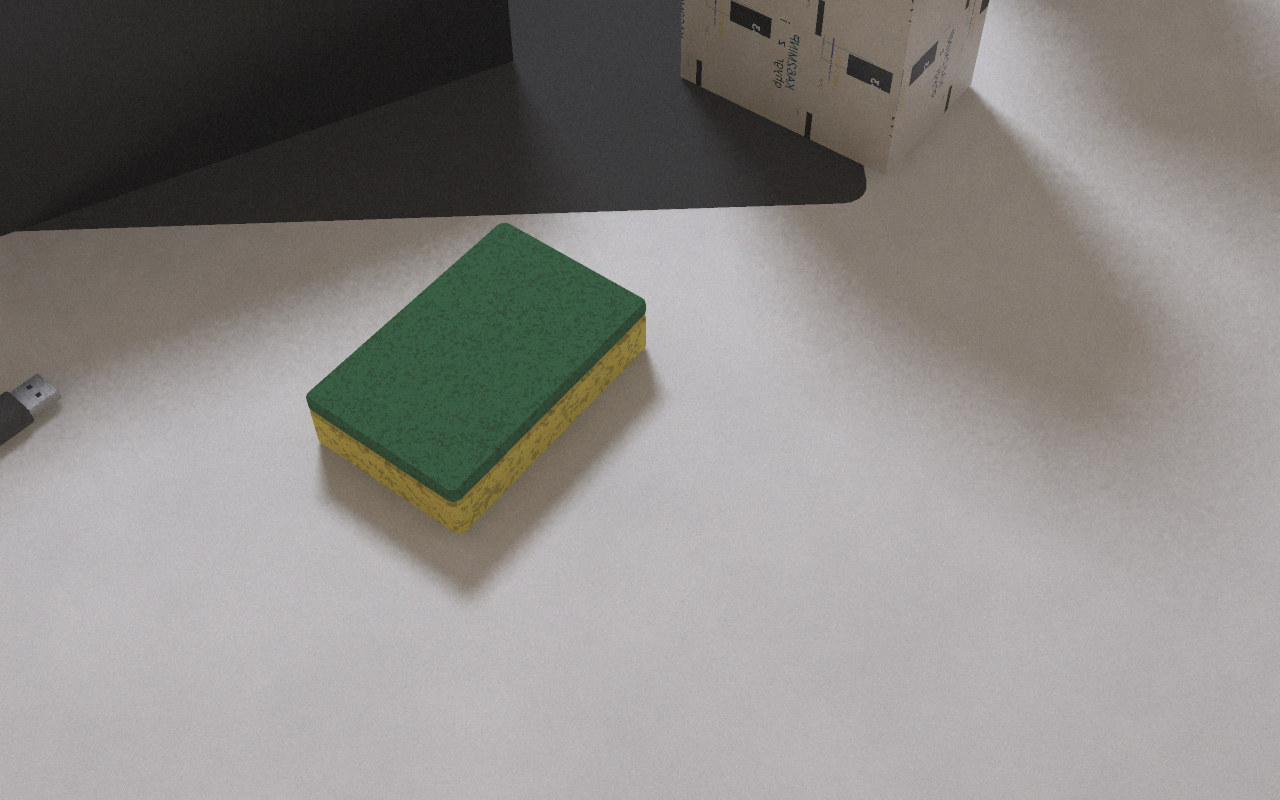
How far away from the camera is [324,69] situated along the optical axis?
0.583m

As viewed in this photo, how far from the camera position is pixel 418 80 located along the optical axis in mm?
610

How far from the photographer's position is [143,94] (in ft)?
1.810

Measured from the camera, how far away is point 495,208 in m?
0.573

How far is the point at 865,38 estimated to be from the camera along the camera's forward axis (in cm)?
54.2

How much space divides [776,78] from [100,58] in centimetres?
25.4

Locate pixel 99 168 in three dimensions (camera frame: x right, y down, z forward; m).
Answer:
(-0.207, -0.089, 0.565)

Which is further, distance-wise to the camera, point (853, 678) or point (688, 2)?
point (688, 2)

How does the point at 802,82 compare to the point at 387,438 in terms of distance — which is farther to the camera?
the point at 802,82

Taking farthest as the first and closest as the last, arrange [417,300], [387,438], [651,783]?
[417,300], [387,438], [651,783]

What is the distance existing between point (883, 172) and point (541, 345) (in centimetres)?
16.9

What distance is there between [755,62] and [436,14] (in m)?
0.129

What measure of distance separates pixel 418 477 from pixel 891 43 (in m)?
0.233

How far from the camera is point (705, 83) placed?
0.612 metres

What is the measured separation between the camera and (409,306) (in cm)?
50.9

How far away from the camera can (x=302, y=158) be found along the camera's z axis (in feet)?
1.940

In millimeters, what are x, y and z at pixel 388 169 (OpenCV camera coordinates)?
(-100, -92, 587)
